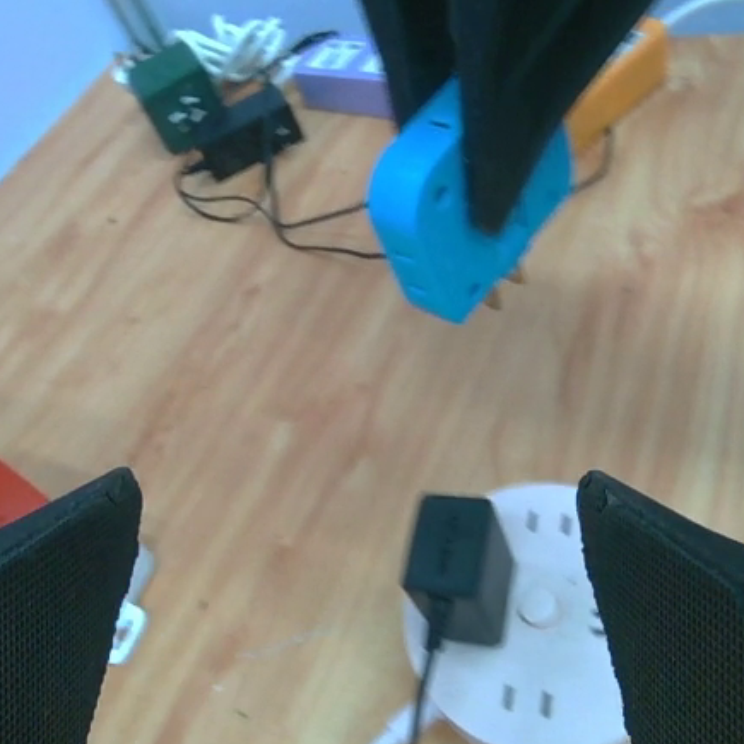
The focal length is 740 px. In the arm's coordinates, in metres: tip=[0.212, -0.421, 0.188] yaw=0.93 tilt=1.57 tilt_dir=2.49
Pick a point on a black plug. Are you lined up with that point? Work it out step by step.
Black plug: at (459, 560)
Going straight down, the gripper lands at: (490, 698)
Gap right in the picture ≈ 0.002 m
Gap up in the picture ≈ 0.027 m
Picture right, in the arm's axes = (cos(yaw), sin(yaw)) = (cos(0.93), sin(0.93)) = (0.598, 0.802)
Picture up, in the arm's axes = (-sin(yaw), cos(yaw)) = (-0.802, 0.598)
Move = gap right * picture right + gap up * picture up = 0.002 * (0.598, 0.802) + 0.027 * (-0.802, 0.598) = (-0.020, 0.018) m
New position = tip + move = (0.212, -0.421) + (-0.020, 0.018) = (0.192, -0.403) m
Length of the move = sqrt((-0.020)^2 + 0.018^2) = 0.027 m
Lined up (within 0.02 m)? 0.027 >= 0.02, so no
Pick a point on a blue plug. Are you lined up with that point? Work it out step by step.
Blue plug: at (454, 260)
Going straight down, the gripper lands at: (490, 698)
Gap right in the picture ≈ 0.024 m (as if seen from straight overhead; perspective puts the point's pixel left of the landing spot)
Gap up in the picture ≈ 0.070 m
Picture right, in the arm's axes = (cos(yaw), sin(yaw)) = (cos(0.93), sin(0.93)) = (0.598, 0.802)
Picture up, in the arm's axes = (-sin(yaw), cos(yaw)) = (-0.802, 0.598)
Move = gap right * picture right + gap up * picture up = 0.024 * (0.598, 0.802) + 0.070 * (-0.802, 0.598) = (-0.042, 0.061) m
New position = tip + move = (0.212, -0.421) + (-0.042, 0.061) = (0.170, -0.360) m
Length of the move = sqrt((-0.042)^2 + 0.061^2) = 0.074 m
Lined up (within 0.02 m)? 0.074 >= 0.02, so no
